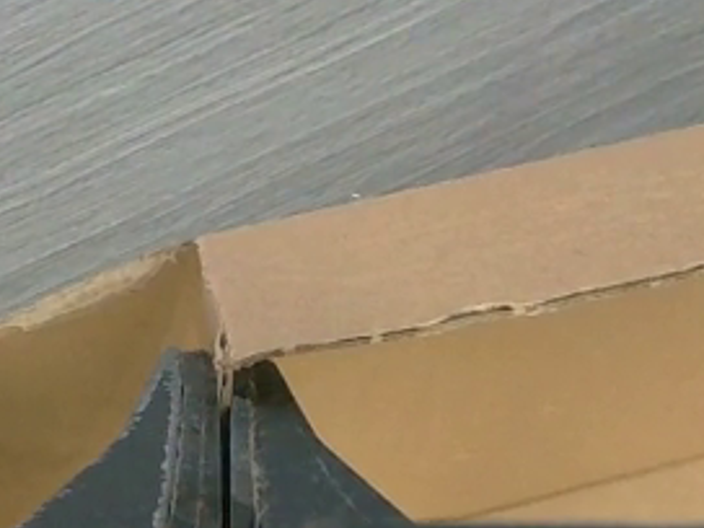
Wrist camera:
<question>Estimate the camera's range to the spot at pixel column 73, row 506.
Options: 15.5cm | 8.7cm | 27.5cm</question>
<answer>8.7cm</answer>
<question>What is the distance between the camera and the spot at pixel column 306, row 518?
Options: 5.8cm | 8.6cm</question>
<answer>8.6cm</answer>
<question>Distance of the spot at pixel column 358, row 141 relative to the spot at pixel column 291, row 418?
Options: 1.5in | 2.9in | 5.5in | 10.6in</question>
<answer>10.6in</answer>
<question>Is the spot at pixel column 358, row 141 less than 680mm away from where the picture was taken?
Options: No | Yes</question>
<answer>Yes</answer>
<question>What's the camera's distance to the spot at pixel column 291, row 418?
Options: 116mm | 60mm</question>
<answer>116mm</answer>
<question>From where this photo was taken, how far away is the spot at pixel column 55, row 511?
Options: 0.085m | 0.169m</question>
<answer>0.085m</answer>
